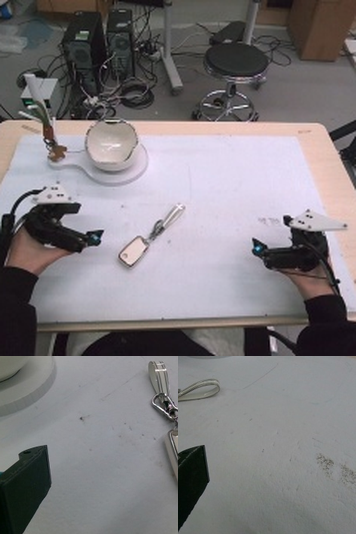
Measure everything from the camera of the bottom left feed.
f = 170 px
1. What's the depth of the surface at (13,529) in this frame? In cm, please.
6.5 centimetres.
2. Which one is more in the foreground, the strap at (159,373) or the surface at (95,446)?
The surface at (95,446).
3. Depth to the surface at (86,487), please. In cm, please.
16.8 centimetres.
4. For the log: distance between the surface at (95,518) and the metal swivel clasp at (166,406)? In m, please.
0.157 metres.
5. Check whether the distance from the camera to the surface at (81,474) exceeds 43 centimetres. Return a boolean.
False
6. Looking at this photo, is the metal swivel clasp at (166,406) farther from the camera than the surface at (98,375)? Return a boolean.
False
